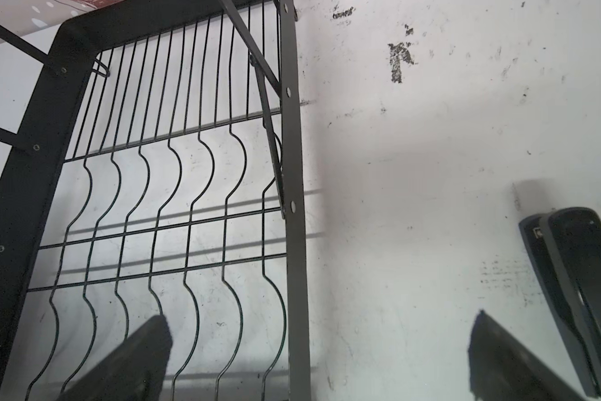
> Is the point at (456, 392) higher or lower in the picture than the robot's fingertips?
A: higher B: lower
B
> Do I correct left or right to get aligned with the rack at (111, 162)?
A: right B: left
B
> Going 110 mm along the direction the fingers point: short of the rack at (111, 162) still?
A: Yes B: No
A
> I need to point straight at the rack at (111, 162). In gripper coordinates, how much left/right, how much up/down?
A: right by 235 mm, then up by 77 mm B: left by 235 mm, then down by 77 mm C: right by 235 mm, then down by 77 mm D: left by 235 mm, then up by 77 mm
B
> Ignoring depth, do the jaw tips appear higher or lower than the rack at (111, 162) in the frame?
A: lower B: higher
A
